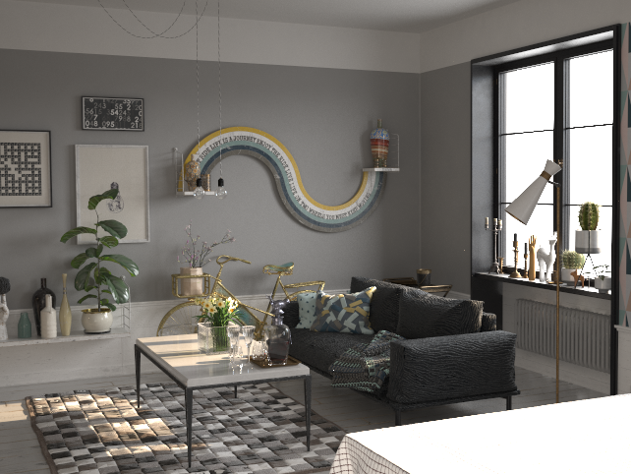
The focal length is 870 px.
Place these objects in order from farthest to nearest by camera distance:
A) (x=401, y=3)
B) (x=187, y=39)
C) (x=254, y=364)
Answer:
(x=187, y=39) > (x=401, y=3) > (x=254, y=364)

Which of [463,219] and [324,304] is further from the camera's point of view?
[463,219]

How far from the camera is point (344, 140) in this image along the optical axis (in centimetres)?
799

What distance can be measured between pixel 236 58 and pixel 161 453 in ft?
12.3

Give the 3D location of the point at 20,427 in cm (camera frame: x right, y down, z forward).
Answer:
(-191, 123, 578)

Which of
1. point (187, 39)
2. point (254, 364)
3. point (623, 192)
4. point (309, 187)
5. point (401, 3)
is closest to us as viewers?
point (254, 364)

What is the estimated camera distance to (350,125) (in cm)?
801

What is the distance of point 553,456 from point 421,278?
5.22 m

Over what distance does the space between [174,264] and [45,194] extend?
3.87ft

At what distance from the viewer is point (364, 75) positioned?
26.4ft

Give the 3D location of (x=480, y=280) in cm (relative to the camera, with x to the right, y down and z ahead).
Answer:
(143, 38, 748)

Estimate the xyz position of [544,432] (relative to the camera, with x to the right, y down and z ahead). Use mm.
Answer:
(711, 604, 2659)

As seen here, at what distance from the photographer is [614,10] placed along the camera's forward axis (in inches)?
226

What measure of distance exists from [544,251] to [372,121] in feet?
7.33

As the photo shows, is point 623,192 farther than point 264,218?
No

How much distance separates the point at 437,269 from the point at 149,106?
9.73 ft

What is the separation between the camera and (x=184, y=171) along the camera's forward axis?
7414mm

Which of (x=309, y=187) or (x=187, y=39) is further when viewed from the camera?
(x=309, y=187)

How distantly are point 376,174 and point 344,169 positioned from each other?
0.32 metres

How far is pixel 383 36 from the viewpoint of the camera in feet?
26.6

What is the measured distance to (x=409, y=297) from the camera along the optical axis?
6.34 metres

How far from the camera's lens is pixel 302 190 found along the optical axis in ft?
25.7

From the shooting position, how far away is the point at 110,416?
5905 mm
